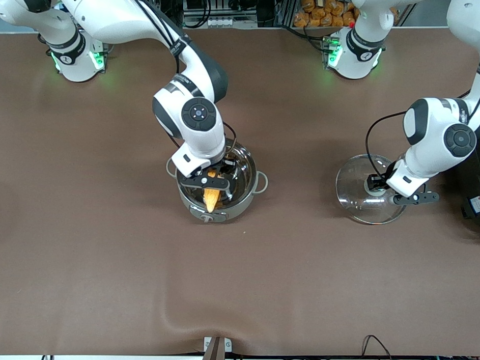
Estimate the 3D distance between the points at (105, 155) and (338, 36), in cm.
94.9
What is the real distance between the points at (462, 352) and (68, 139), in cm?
139.0
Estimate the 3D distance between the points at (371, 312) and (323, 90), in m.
0.770
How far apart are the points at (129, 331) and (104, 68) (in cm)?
94.9
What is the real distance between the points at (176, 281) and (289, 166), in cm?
52.7
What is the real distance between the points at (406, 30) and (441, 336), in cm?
112.3
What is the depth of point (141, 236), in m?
1.073
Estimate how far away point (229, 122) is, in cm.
120.9
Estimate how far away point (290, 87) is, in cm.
125.1
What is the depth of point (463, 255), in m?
1.025
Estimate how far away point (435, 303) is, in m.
0.982
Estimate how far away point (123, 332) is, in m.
0.977
